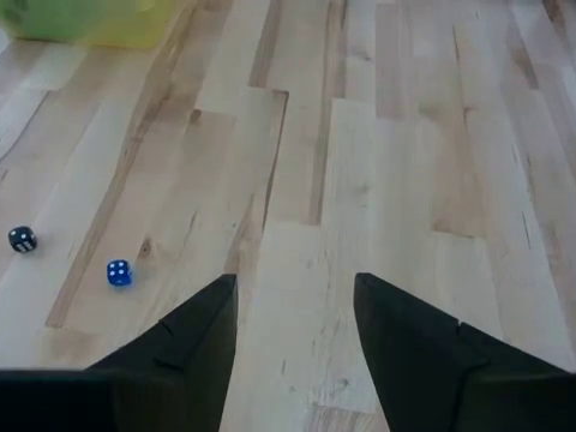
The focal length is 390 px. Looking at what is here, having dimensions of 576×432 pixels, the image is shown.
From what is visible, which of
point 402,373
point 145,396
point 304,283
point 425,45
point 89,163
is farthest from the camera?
point 425,45

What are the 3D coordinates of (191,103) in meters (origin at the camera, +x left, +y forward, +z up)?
(0.094, 0.371, 0.108)

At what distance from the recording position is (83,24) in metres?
0.382

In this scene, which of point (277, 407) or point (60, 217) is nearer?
point (277, 407)

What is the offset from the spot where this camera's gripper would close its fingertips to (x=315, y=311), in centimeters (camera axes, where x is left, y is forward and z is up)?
(-1.5, 15.9, -4.5)

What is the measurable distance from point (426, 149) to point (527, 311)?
0.517ft

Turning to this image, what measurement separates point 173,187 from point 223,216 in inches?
1.98

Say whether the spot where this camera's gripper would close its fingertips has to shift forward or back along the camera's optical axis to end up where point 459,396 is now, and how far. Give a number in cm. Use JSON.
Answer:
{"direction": "back", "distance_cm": 4.7}

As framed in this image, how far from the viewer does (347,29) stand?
46.3 cm

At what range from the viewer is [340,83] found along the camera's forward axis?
40.6 centimetres

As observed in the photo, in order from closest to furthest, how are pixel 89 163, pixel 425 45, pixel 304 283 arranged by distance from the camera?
1. pixel 304 283
2. pixel 89 163
3. pixel 425 45

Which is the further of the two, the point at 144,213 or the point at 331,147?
the point at 331,147

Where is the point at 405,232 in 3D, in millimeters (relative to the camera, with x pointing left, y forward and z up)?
(-91, 312, -13)

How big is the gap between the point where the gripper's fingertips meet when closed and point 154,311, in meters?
0.180

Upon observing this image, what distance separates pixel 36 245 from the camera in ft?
0.898

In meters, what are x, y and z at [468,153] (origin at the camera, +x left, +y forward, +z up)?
(-0.165, 0.367, 0.058)

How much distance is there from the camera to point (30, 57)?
1.271 ft

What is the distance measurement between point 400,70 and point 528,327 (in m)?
0.281

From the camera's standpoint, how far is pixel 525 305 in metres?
0.287

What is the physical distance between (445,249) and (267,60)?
26.4 centimetres

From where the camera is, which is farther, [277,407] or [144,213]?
[144,213]

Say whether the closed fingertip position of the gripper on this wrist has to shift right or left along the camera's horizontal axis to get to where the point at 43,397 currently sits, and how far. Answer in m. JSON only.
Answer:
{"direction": "left", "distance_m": 0.025}

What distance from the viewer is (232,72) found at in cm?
40.1

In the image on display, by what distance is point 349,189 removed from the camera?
331 mm

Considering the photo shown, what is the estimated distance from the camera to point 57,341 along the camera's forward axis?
0.239 meters

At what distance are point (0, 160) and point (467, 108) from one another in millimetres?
437

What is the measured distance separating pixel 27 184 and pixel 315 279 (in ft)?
0.798
